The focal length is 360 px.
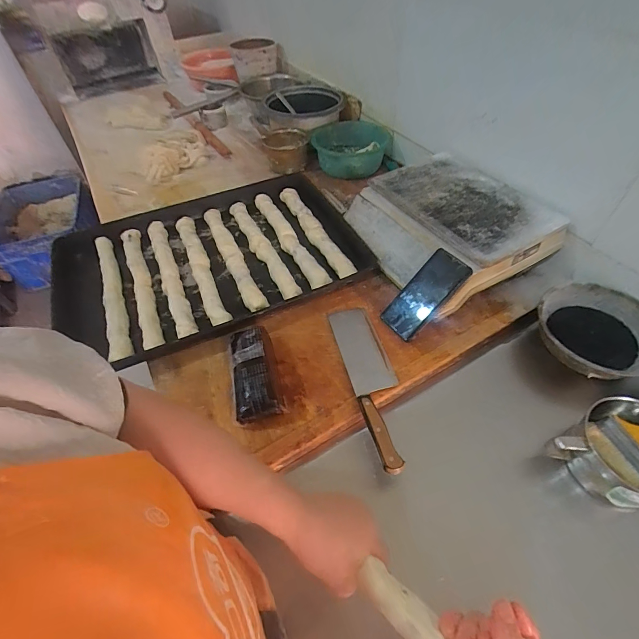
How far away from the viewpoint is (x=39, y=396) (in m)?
0.221

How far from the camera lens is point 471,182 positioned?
762 mm

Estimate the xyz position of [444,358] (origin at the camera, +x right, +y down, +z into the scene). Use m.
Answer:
(0.211, 0.066, 0.609)

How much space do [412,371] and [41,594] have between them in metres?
0.518

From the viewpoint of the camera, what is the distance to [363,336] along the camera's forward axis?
642mm

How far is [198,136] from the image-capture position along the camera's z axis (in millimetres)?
1211

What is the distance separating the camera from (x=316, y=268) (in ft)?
2.348

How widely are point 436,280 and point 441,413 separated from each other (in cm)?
22.1

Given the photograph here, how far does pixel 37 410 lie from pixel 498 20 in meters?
1.151

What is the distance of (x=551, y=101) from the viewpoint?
3.089ft

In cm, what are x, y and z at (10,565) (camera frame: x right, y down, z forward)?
(-13.4, 10.6, 15.6)

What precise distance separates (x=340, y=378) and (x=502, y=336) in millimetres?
322

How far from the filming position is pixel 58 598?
16.0cm

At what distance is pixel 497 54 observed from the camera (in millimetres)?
894

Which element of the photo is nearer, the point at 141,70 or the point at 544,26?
the point at 544,26

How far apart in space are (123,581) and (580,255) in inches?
32.63

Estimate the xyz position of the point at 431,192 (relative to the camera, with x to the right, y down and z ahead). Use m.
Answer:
(0.229, -0.258, 0.736)

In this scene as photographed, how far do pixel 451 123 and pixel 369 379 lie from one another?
2.733ft

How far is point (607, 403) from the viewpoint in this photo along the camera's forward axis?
502mm

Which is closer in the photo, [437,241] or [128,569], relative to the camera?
[128,569]

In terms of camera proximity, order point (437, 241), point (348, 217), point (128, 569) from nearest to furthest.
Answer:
point (128, 569) < point (437, 241) < point (348, 217)

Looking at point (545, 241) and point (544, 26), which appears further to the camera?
point (544, 26)

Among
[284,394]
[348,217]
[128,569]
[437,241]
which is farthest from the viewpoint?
[348,217]
